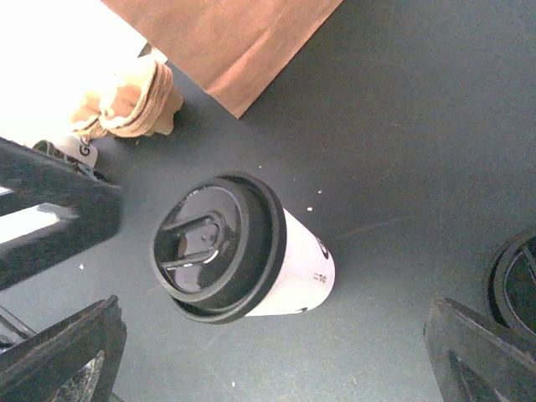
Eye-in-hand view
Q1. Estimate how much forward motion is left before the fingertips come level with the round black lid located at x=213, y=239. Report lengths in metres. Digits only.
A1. 0.081

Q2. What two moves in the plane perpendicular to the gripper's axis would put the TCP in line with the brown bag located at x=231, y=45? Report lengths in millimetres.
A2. 41 to the left, 70 up

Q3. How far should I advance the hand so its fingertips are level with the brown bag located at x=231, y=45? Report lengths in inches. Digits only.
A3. 11.2

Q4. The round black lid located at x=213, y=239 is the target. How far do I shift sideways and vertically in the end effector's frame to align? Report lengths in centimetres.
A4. 3.2 to the left, 2.5 down

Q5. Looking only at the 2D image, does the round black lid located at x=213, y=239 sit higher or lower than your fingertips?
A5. higher

